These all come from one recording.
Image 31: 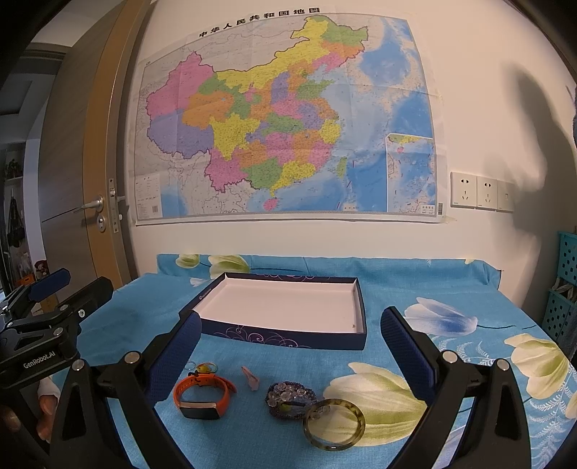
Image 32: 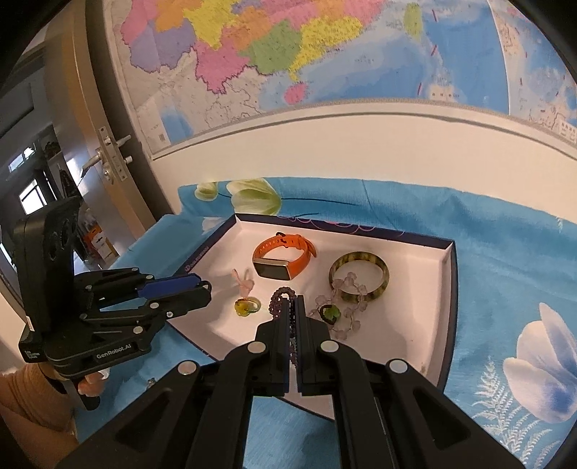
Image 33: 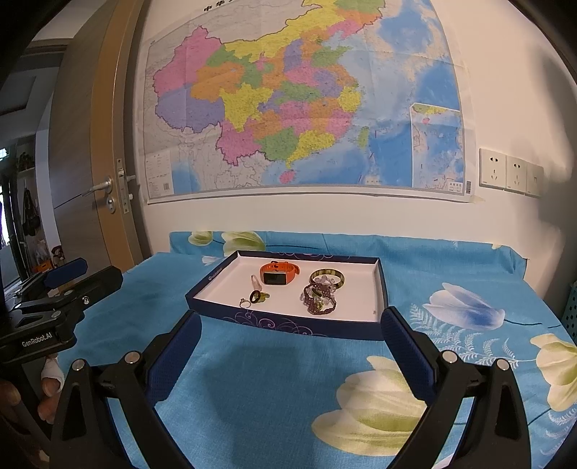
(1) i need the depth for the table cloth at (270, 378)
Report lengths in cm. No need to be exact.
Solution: 21 cm
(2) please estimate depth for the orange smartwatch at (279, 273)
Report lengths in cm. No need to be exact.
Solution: 38 cm
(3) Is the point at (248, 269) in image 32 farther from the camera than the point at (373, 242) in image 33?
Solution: Nope
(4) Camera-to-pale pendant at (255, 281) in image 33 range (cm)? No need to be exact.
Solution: 40 cm
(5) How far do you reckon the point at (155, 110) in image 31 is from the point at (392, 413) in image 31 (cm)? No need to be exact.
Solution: 90 cm
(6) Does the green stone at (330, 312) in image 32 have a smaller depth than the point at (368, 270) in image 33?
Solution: Yep
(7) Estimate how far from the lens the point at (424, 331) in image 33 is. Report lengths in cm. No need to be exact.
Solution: 25 cm
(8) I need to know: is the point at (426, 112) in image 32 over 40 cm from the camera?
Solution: Nope
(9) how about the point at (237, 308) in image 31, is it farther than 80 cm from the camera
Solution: Nope
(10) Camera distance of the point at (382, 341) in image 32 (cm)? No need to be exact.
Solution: 16 cm
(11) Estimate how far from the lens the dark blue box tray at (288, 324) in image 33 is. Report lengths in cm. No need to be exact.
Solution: 27 cm
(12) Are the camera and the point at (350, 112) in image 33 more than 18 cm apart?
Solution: Yep
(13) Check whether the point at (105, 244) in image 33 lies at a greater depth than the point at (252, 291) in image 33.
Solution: Yep
